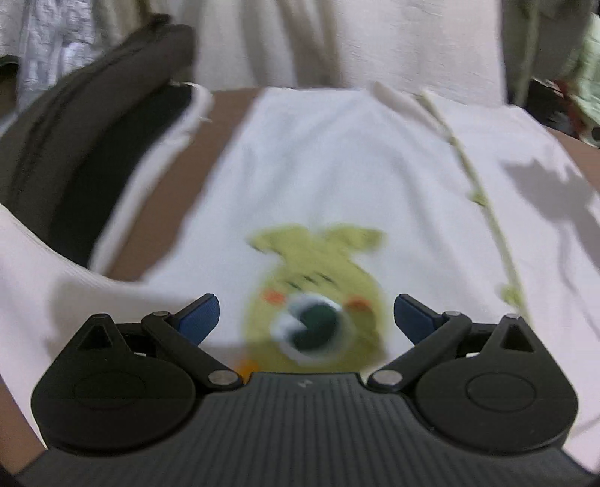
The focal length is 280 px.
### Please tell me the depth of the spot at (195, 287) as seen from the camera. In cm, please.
That's 20.0 centimeters.

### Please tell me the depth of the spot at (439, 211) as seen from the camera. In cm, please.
That's 23.0 centimeters.

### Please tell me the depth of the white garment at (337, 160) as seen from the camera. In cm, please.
That's 28.8 centimeters.

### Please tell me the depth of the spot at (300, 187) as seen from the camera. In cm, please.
That's 26.6 centimeters.

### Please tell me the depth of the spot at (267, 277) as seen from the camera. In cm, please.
That's 20.4 centimeters.

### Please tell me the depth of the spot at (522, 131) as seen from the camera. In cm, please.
That's 31.7 centimeters.

